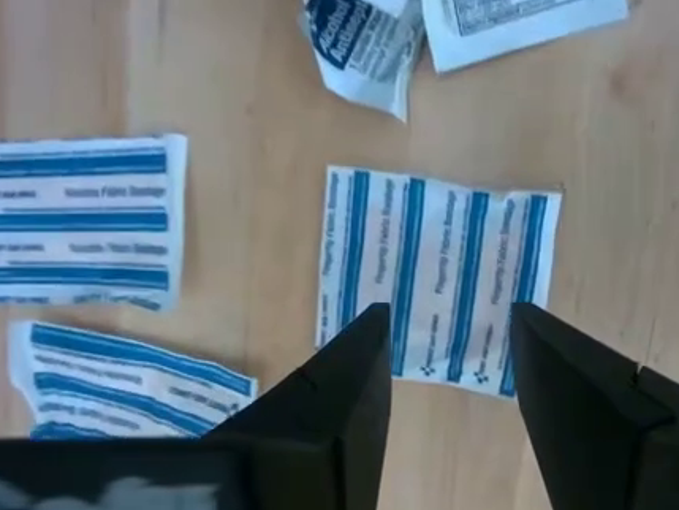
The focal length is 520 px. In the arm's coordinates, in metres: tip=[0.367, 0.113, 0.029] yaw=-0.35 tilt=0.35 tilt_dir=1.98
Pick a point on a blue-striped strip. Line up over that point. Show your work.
Blue-striped strip: pixel (481, 198)
Going straight down, the gripper lands at: (484, 298)
Offset right in the picture: about 0.000 m
Offset up in the picture: about 0.028 m
Picture right, in the arm's axes = (cos(yaw), sin(yaw)) = (cos(-0.35), sin(-0.35)) = (0.939, -0.343)
Picture up, in the arm's axes = (-sin(yaw), cos(yaw)) = (0.343, 0.939)
Move = offset right * picture right + offset up * picture up = 0.000 * (0.939, -0.343) + 0.028 * (0.343, 0.939) = (0.010, 0.026) m
New position = tip + move = (0.367, 0.113) + (0.010, 0.026) = (0.377, 0.139) m
Length of the move = sqrt(0.010^2 + 0.026^2) = 0.028 m
Already lined up (within 0.02 m)? 0.028 >= 0.02, so no
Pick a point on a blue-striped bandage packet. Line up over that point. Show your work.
Blue-striped bandage packet: pixel (436, 246)
Going straight down, the gripper lands at: (484, 298)
Offset right in the picture: about -0.014 m
Offset up in the picture: about 0.014 m
Picture right, in the arm's axes = (cos(yaw), sin(yaw)) = (cos(-0.35), sin(-0.35)) = (0.939, -0.343)
Picture up, in the arm's axes = (-sin(yaw), cos(yaw)) = (0.343, 0.939)
Move = offset right * picture right + offset up * picture up = -0.014 * (0.939, -0.343) + 0.014 * (0.343, 0.939) = (-0.008, 0.018) m
New position = tip + move = (0.367, 0.113) + (-0.008, 0.018) = (0.359, 0.131) m
Length of the move = sqrt((-0.008)^2 + 0.018^2) = 0.01970 m
Already lined up (within 0.02 m)? 0.01970 < 0.02, so yes
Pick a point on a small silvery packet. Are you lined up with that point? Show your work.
Small silvery packet: pixel (364, 41)
Going straight down, the gripper lands at: (484, 298)
Offset right in the picture: about -0.032 m
Offset up in the picture: about 0.069 m
Picture right, in the arm's axes = (cos(yaw), sin(yaw)) = (cos(-0.35), sin(-0.35)) = (0.939, -0.343)
Picture up, in the arm's axes = (-sin(yaw), cos(yaw)) = (0.343, 0.939)
Move = offset right * picture right + offset up * picture up = -0.032 * (0.939, -0.343) + 0.069 * (0.343, 0.939) = (-0.006, 0.076) m
New position = tip + move = (0.367, 0.113) + (-0.006, 0.076) = (0.361, 0.189) m
Length of the move = sqrt((-0.006)^2 + 0.076^2) = 0.076 m
Lined up (within 0.02 m)? 0.076 >= 0.02, so no
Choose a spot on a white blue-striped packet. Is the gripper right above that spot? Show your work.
White blue-striped packet: pixel (108, 387)
Going straight down, the gripper lands at: (484, 298)
Offset right in the picture: about -0.124 m
Offset up in the picture: about -0.037 m
Picture right, in the arm's axes = (cos(yaw), sin(yaw)) = (cos(-0.35), sin(-0.35)) = (0.939, -0.343)
Picture up, in the arm's axes = (-sin(yaw), cos(yaw)) = (0.343, 0.939)
Move = offset right * picture right + offset up * picture up = -0.124 * (0.939, -0.343) + (-0.037) * (0.343, 0.939) = (-0.129, 0.008) m
New position = tip + move = (0.367, 0.113) + (-0.129, 0.008) = (0.238, 0.121) m
Length of the move = sqrt((-0.129)^2 + 0.008^2) = 0.129 m
Lined up (within 0.02 m)? 0.129 >= 0.02, so no
